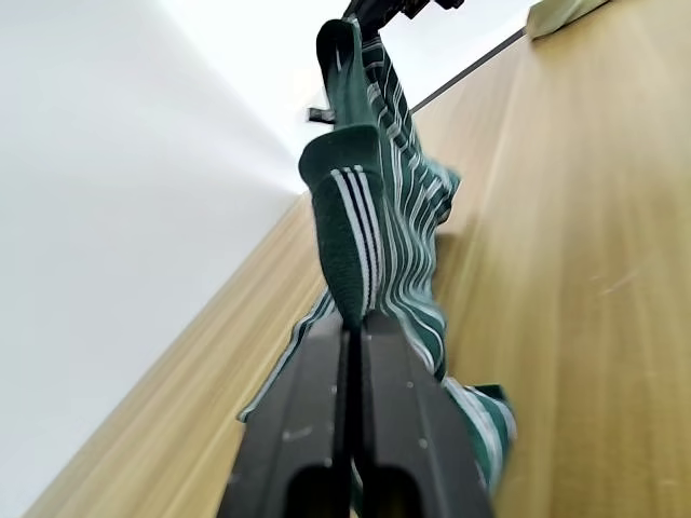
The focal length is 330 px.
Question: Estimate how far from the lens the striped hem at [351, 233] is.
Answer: 92 mm.

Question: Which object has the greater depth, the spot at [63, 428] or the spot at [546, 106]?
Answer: The spot at [63, 428].

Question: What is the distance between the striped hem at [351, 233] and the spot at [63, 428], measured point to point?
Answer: 718 mm.

